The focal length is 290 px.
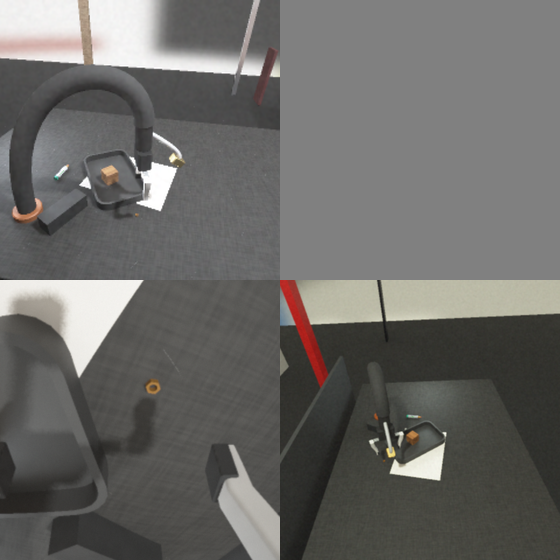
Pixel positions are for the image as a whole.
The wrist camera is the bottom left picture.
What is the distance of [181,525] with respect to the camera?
0.354 meters

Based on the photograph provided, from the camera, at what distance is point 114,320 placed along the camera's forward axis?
0.595 feet

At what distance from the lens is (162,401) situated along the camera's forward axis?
0.226 m

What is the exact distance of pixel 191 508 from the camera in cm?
33.0

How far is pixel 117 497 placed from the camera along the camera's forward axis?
1.000ft

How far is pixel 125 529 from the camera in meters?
0.348

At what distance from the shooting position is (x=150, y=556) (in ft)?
1.159

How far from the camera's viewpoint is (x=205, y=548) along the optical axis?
412 millimetres

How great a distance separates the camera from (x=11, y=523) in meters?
0.339

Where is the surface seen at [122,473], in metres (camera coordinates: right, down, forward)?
(-0.017, 0.052, 0.279)
